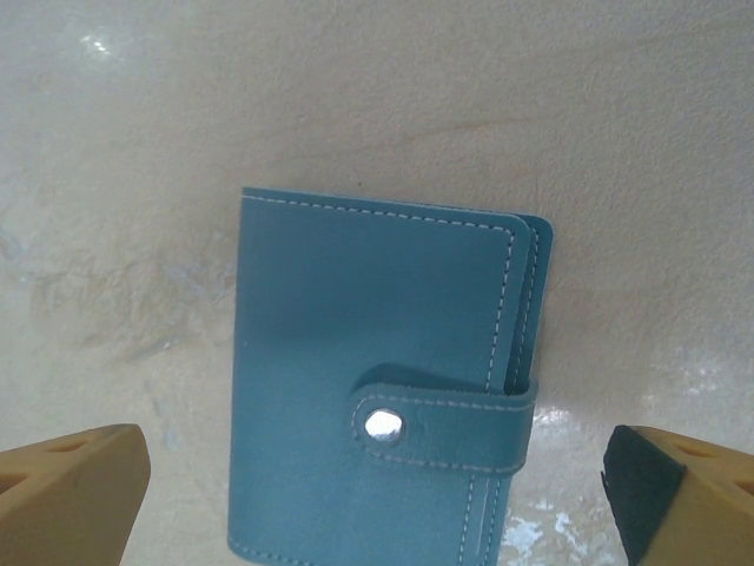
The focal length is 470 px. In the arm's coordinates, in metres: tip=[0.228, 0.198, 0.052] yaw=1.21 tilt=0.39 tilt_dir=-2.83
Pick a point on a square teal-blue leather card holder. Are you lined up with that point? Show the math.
Square teal-blue leather card holder: at (389, 315)
Spot straight below the gripper: (395, 412)
Error right in the image ≈ -0.003 m
Error up in the image ≈ 0.024 m
Image right, in the arm's axes = (cos(yaw), sin(yaw)) = (cos(1.21), sin(1.21)) = (0.353, 0.936)
Image up, in the arm's axes = (-sin(yaw), cos(yaw)) = (-0.936, 0.353)
Move = error right × image right + error up × image up = -0.003 × (0.353, 0.936) + 0.024 × (-0.936, 0.353) = (-0.024, 0.006) m
New position = tip + move = (0.228, 0.198) + (-0.024, 0.006) = (0.204, 0.204) m
Length of the move = √((-0.024)² + 0.006²) = 0.025 m
Lined up (within 0.02 m)? 0.025 ≥ 0.02, so no
